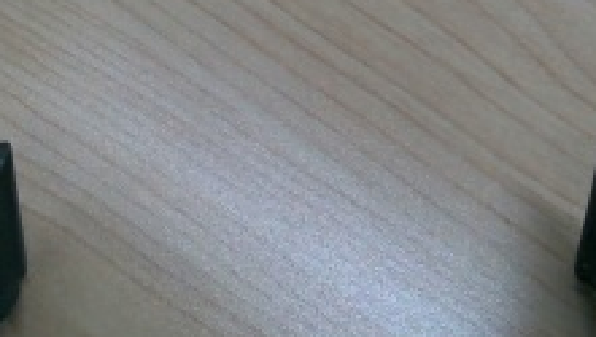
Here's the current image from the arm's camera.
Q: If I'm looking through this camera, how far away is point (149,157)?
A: I'd estimate 4.2 inches.
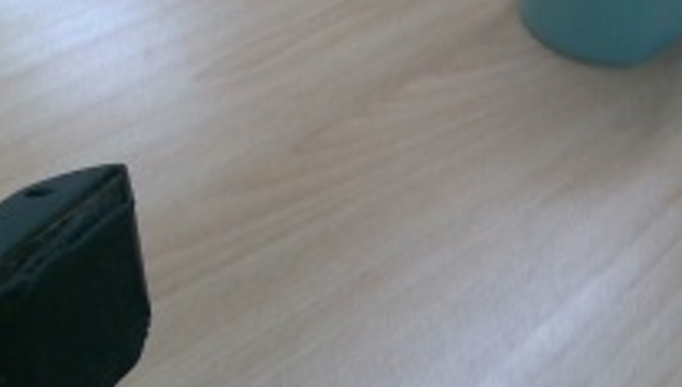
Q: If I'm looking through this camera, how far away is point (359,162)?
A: I'd estimate 10.0 inches.
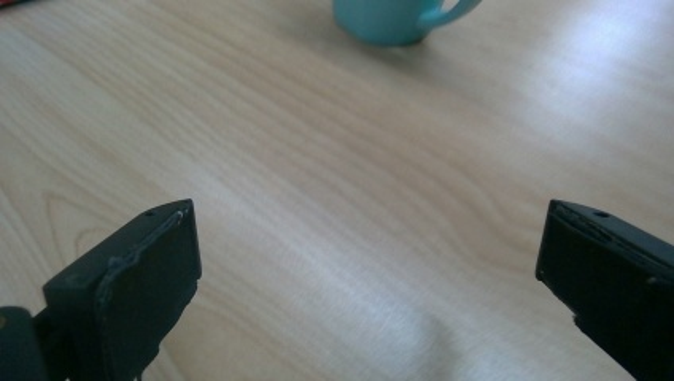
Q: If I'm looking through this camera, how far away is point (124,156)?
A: I'd estimate 6.8 inches.
